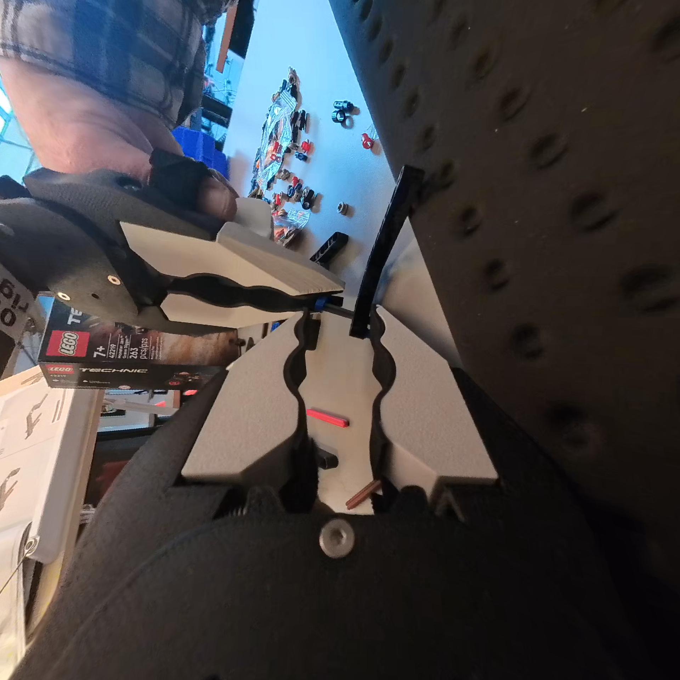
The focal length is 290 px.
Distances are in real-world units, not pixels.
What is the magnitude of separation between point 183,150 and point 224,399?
27.10 inches

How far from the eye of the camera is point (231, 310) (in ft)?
0.513

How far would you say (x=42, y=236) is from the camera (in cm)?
12.5

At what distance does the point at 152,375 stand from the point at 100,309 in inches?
8.32

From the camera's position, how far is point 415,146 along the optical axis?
114 mm

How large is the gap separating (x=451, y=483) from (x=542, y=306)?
49 mm

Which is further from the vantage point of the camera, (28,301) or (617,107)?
(28,301)

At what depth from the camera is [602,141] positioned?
0.064m

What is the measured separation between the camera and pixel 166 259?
13.3 cm

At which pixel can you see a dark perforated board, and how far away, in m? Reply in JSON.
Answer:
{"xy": [551, 220], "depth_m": 0.071}

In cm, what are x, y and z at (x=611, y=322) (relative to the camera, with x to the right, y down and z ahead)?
(5.7, -0.4, 6.0)

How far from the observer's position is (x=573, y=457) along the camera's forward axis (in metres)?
0.065

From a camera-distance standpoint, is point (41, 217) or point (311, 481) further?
point (311, 481)

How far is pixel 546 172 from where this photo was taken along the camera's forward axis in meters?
0.073

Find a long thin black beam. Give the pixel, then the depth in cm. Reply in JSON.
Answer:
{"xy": [386, 242], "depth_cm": 12.8}

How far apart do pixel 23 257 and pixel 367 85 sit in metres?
0.189

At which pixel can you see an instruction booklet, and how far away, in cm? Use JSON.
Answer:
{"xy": [29, 441], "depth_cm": 35.1}

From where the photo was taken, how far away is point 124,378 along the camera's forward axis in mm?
334

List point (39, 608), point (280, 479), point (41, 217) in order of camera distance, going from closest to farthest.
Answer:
point (280, 479)
point (41, 217)
point (39, 608)

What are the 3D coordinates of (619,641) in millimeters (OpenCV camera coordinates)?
(41, 44, 42)
